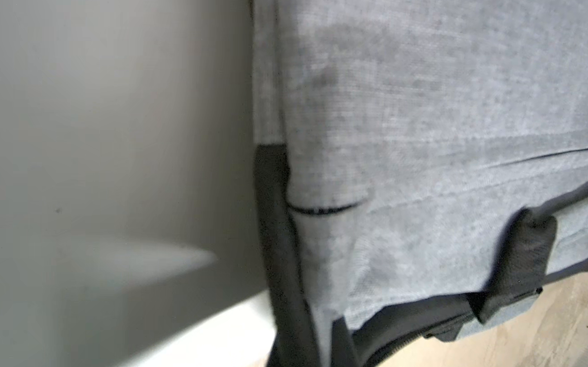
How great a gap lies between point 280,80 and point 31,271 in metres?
0.072

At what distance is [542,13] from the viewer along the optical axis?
88mm

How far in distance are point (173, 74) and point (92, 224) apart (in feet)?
0.132

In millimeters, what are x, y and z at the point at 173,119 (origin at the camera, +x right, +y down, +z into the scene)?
(-32, -16, 83)

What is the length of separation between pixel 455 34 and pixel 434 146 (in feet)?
0.093

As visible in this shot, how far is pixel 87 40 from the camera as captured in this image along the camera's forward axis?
0.070 meters

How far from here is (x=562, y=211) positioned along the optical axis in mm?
131

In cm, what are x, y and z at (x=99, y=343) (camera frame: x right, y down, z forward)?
(-5.2, 4.0, 9.2)

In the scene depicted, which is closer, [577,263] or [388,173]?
[388,173]

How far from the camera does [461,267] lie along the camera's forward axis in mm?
109

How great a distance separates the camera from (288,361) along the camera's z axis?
0.235 ft

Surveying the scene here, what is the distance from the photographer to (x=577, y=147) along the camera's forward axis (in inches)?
5.00

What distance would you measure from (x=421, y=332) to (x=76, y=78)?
0.432 feet

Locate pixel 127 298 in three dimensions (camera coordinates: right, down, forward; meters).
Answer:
(-0.045, 0.029, 0.092)

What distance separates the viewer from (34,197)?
75 millimetres

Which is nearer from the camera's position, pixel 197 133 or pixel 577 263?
pixel 197 133

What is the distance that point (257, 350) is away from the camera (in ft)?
0.390

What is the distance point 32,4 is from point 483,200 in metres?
0.131

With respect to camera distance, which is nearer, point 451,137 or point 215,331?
point 451,137

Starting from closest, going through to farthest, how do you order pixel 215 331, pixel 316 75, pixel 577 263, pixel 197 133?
pixel 316 75 → pixel 197 133 → pixel 215 331 → pixel 577 263

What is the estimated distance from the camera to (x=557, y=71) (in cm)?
10.2

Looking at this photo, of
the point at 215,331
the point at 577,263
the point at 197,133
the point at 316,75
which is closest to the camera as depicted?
the point at 316,75
